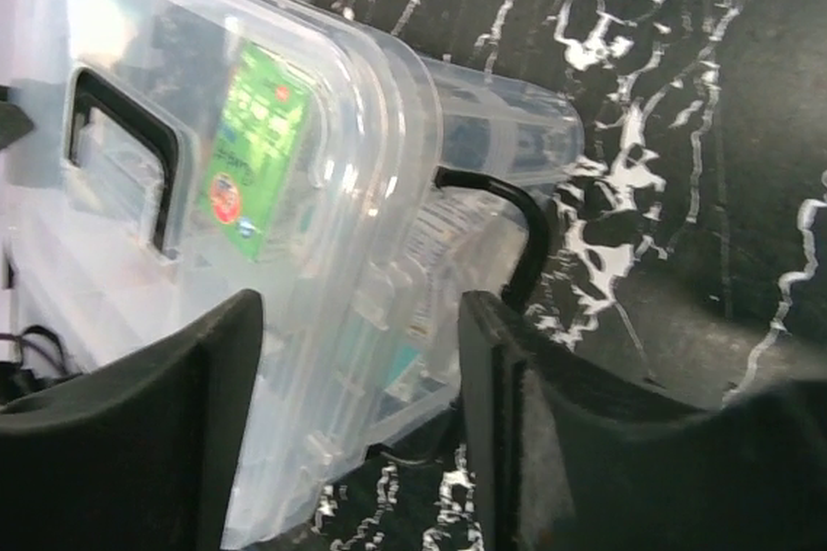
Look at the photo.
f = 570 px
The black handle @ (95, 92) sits 5 inches from the gripper's fingertips.
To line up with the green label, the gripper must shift left.
